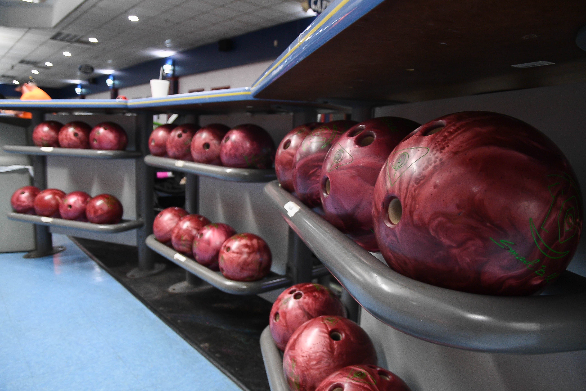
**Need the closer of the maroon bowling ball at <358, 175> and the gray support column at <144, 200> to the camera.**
maroon bowling ball

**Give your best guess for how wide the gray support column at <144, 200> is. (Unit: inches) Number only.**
3.2

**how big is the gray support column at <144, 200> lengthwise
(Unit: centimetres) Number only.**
81.9

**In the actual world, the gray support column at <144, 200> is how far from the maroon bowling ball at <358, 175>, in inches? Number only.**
71.9

